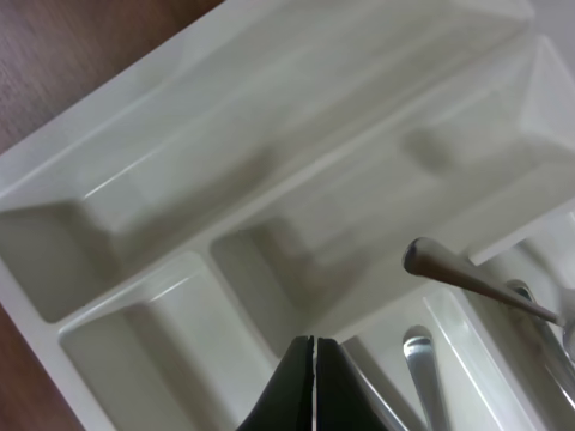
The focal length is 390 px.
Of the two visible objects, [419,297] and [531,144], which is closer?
[419,297]

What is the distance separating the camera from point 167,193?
0.846 feet

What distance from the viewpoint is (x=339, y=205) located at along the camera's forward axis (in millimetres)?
246

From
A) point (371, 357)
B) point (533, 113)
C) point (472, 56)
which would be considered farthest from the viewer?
point (371, 357)

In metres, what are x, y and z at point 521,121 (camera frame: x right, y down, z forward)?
(0.142, -0.057, 0.225)

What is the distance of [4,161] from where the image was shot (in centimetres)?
21.9

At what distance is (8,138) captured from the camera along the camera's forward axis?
10.57 inches

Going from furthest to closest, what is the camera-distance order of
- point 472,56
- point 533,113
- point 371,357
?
point 371,357 → point 533,113 → point 472,56

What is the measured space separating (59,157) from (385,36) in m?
0.202

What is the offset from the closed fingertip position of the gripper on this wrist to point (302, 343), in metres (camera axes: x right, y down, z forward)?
(-0.002, -0.006, -0.007)

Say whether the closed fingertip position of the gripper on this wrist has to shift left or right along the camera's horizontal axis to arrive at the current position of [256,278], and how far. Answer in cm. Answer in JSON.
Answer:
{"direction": "left", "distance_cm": 2.4}

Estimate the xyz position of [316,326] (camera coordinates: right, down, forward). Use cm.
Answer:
(1.8, 6.7, 23.4)

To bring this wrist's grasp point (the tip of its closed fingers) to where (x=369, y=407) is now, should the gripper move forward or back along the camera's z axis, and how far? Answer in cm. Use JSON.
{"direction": "back", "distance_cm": 3.4}

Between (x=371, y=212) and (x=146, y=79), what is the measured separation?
0.491 feet

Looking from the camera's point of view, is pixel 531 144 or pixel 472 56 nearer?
pixel 472 56

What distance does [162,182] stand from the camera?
0.845ft

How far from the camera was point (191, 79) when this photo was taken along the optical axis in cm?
21.5

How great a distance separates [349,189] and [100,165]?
156mm

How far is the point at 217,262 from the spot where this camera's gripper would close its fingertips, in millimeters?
123

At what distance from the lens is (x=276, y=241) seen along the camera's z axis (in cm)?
25.0

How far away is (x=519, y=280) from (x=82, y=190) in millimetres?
284

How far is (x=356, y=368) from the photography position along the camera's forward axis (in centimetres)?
24.8

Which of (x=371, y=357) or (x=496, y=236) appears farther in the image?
(x=371, y=357)

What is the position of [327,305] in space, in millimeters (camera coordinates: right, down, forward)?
(26, 57, 246)

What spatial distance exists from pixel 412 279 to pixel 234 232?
0.104 meters

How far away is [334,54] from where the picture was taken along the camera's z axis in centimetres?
24.3

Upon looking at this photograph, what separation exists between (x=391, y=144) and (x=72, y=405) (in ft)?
0.782
